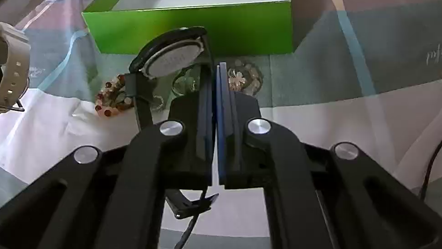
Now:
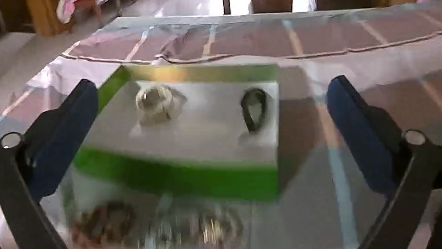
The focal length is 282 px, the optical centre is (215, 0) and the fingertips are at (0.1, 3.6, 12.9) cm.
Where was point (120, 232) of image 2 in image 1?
[143, 94]
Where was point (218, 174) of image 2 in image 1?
[236, 21]
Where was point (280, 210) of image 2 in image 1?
[296, 60]
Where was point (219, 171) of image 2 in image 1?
[237, 16]
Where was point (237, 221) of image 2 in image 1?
[257, 71]
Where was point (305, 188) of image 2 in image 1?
[318, 39]
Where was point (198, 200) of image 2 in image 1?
[219, 60]
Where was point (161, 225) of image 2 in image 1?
[185, 79]
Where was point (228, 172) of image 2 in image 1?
[245, 17]
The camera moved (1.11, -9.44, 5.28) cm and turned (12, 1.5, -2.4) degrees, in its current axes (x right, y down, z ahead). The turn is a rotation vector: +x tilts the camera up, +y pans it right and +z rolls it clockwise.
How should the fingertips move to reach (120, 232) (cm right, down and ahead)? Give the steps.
Same point in image 1: (143, 94)
Lens distortion: too large to triangulate
Depth by eye: about 21.9 cm
Right of the camera: about -10.6 cm
Down from the camera: about 25.8 cm
From the fingertips = (right, down, depth) - fingertips = (-10.6, 25.8, 21.9) - (0.1, 3.6, 12.9) = (-10.7, 22.2, 9.0) cm
If I closed now, would that point be between the fingertips? no
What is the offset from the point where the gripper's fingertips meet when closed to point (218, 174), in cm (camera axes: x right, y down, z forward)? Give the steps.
Same point in image 1: (236, 21)
Lens distortion: too large to triangulate
Depth by eye: about 24.6 cm
Right of the camera: about 0.3 cm
Down from the camera: about 17.6 cm
From the fingertips = (right, down, depth) - fingertips = (0.3, 17.6, 24.6) - (0.1, 3.6, 12.9) = (0.2, 14.0, 11.7) cm
If I closed now, would that point be between the fingertips? no
